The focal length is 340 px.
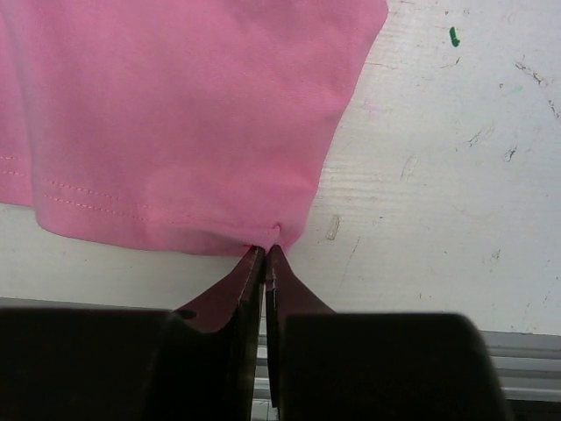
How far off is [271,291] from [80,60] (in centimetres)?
12.6

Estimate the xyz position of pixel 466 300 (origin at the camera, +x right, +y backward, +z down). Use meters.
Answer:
(0.107, -0.195, 0.049)

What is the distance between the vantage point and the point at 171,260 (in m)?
0.181

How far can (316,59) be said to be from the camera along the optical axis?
0.473ft

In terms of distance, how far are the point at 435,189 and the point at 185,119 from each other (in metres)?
0.125

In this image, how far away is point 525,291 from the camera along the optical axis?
0.195 meters

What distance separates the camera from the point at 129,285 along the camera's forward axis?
18.6 centimetres

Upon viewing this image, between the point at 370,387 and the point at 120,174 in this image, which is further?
the point at 120,174

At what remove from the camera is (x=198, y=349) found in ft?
0.145

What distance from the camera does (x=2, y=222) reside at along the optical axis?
0.172 metres

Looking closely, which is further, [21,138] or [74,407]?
[21,138]

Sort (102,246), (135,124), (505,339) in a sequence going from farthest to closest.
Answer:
1. (505,339)
2. (102,246)
3. (135,124)

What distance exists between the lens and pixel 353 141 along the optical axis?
16.3 cm

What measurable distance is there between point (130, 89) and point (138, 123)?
14 millimetres

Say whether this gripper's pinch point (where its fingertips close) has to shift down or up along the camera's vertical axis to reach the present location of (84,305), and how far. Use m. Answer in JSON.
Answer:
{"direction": "down", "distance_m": 0.033}

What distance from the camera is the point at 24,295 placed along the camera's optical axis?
7.32 inches

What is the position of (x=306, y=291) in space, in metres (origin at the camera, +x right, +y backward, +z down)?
(0.007, -0.093, 0.021)

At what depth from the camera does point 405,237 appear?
0.181m

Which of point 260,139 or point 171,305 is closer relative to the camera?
point 260,139

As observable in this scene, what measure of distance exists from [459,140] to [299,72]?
8.4cm

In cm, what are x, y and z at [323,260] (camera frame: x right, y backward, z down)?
(2.3, -18.4, 2.4)

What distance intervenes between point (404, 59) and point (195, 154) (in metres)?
0.103

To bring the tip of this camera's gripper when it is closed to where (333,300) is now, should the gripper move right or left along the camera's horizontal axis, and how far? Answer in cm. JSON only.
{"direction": "right", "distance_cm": 3.6}

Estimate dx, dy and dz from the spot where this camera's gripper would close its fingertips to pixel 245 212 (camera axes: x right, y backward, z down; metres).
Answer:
(-0.010, -0.015, -0.018)

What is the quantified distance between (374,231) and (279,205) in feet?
0.178

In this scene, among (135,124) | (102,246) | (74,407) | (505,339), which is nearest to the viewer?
(74,407)

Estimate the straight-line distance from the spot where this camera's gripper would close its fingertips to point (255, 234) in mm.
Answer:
19
